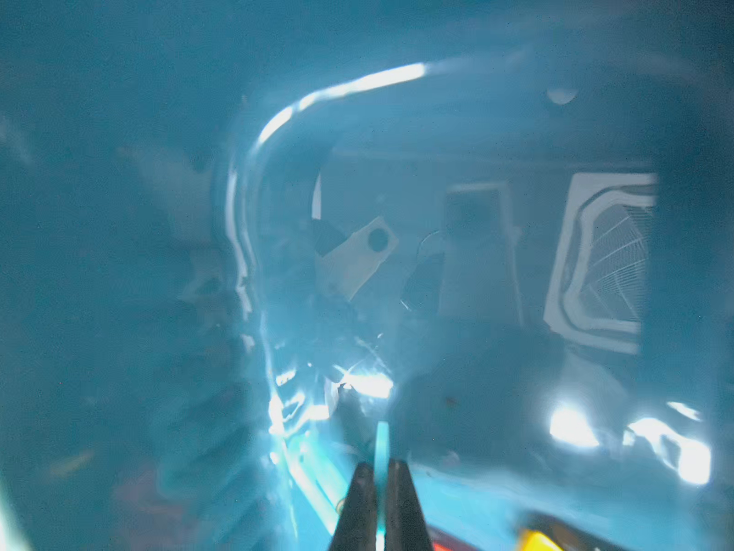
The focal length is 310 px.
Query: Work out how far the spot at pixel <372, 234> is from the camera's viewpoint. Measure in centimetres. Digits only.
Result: 8.7
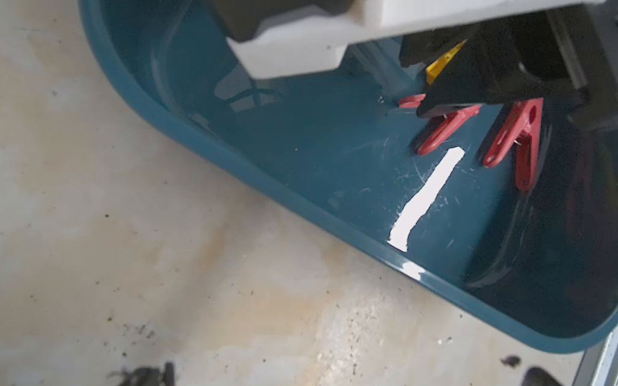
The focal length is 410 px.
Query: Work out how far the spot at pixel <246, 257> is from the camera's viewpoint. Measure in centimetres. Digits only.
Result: 18.5
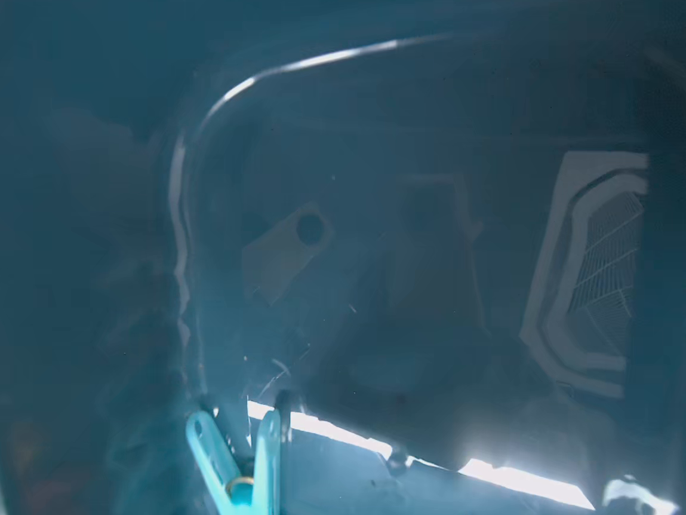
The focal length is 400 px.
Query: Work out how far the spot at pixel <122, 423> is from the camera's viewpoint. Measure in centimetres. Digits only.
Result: 9.9
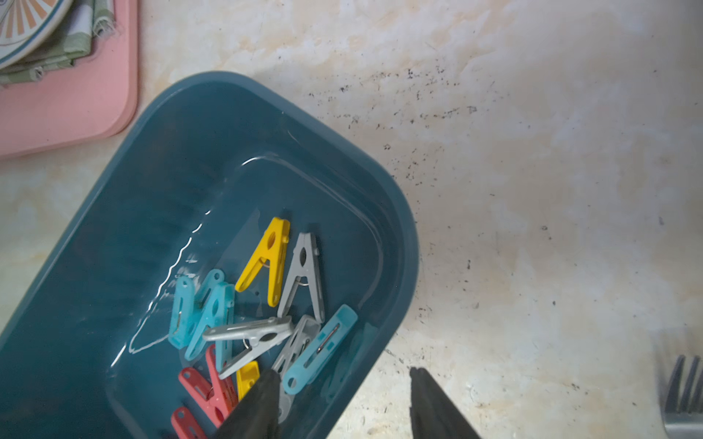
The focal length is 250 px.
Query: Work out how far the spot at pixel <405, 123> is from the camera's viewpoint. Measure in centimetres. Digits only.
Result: 17.1
